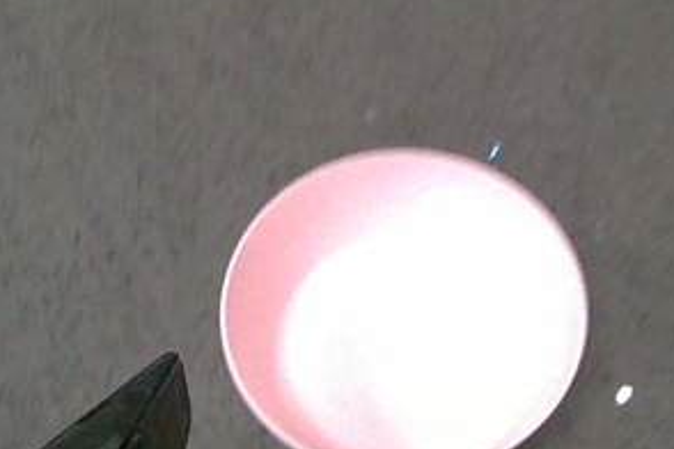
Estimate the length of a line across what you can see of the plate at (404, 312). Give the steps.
Real size ~ 12.2 cm
Opposite edges: (221, 314), (585, 314)
Apparent size = 585 - 221 = 364 px
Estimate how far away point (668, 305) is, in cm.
36.0
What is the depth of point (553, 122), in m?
0.41
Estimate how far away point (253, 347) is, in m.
0.31
